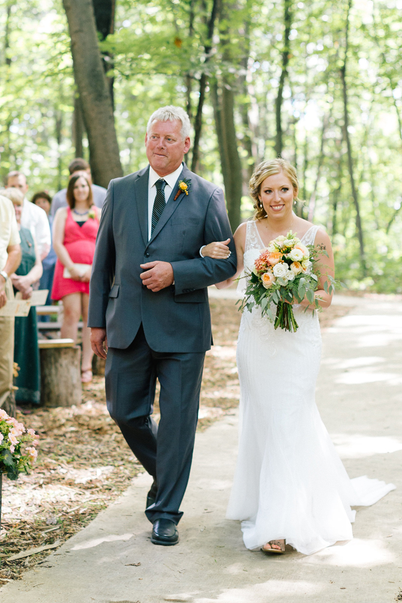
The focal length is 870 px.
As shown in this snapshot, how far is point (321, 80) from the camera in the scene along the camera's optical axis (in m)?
26.7

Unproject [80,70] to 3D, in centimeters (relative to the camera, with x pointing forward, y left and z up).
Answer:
(908, 128, 247)

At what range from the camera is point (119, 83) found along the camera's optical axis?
13694 mm

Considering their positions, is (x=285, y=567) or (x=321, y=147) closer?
(x=285, y=567)

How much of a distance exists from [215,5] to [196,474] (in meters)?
9.04

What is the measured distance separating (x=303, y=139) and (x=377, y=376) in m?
28.3

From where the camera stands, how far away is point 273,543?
4.81m

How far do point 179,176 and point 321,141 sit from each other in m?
28.6

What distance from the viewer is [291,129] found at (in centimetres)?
3541

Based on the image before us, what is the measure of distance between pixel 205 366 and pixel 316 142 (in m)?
28.3

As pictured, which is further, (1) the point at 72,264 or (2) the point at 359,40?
(2) the point at 359,40

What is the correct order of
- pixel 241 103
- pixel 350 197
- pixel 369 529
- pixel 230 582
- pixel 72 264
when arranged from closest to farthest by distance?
pixel 230 582 < pixel 369 529 < pixel 72 264 < pixel 241 103 < pixel 350 197

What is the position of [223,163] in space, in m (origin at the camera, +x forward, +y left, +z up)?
(17.60, -0.46, 2.82)

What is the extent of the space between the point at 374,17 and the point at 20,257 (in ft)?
74.1

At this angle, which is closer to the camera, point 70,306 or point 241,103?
point 70,306

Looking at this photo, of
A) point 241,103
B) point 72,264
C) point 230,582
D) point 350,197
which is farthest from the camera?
point 350,197

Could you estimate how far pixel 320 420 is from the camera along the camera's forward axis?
514 centimetres

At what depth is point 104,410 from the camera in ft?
27.7

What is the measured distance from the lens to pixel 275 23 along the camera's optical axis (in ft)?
79.6

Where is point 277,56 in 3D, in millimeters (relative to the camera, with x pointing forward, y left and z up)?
(22208, -1996, 6360)

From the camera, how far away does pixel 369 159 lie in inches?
1581

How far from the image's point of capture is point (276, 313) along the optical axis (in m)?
5.08

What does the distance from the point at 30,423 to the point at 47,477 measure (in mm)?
1600
